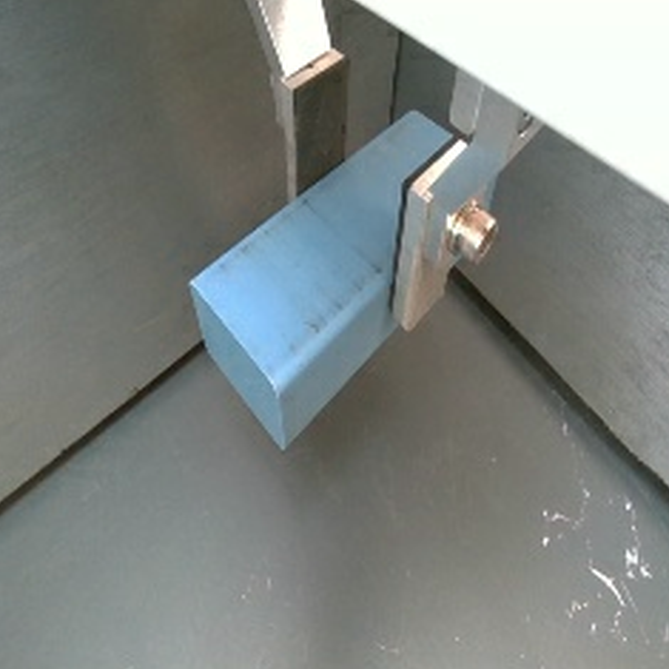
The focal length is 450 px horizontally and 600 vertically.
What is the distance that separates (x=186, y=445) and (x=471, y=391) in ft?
0.438

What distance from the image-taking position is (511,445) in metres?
0.202

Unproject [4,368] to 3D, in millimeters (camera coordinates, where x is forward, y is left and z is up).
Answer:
(173, 130, -10)

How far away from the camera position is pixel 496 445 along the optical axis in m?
0.202

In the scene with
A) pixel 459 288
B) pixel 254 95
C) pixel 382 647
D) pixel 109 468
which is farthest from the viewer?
pixel 459 288

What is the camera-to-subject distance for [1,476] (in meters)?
0.177

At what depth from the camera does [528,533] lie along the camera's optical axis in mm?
185

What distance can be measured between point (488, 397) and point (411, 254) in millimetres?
111

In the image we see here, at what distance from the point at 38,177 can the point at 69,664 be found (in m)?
0.138

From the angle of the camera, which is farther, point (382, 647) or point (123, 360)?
point (123, 360)

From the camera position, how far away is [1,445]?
175mm

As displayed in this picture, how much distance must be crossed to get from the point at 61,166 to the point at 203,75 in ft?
0.218

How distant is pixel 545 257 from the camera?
211mm

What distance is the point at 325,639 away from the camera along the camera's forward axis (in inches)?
6.55

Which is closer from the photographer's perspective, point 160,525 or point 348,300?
point 348,300

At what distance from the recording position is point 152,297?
0.652 ft

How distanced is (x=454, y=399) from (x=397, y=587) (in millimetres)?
71

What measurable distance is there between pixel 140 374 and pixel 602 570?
206 millimetres

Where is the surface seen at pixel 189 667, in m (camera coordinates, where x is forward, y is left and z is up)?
(0.161, 0.053, -0.091)

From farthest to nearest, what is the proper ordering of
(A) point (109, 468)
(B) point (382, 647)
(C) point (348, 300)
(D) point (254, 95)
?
(D) point (254, 95) > (A) point (109, 468) > (B) point (382, 647) > (C) point (348, 300)

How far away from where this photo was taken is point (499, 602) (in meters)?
0.174

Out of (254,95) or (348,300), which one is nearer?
(348,300)

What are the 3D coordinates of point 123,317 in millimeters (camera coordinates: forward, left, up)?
(194, 92, 6)
